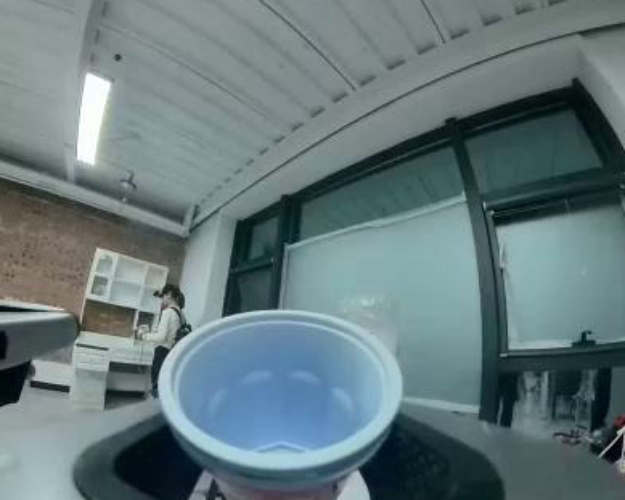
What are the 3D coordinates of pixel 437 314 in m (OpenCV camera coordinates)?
(0.734, 0.356, 1.305)

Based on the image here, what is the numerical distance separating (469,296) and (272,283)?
1.602 metres

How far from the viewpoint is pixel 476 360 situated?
1.075m

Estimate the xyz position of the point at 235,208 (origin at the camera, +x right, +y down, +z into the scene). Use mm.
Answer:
(-944, -532, 2891)

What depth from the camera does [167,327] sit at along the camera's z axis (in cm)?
187.7

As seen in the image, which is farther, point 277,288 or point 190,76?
point 277,288

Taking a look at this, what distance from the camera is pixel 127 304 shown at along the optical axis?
253.8cm

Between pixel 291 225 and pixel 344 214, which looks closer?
pixel 344 214

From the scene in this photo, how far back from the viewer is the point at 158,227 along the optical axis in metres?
3.113

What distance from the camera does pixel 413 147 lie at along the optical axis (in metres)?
1.741

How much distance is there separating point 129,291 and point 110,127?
199.8 cm

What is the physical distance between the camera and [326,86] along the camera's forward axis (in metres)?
1.677

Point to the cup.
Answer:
[280,405]

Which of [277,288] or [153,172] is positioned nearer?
[277,288]

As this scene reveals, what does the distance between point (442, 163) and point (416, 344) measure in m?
1.271

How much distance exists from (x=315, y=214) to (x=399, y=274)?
112.4 cm

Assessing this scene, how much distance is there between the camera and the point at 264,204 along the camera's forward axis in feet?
9.167

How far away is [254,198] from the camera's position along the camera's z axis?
2693 millimetres
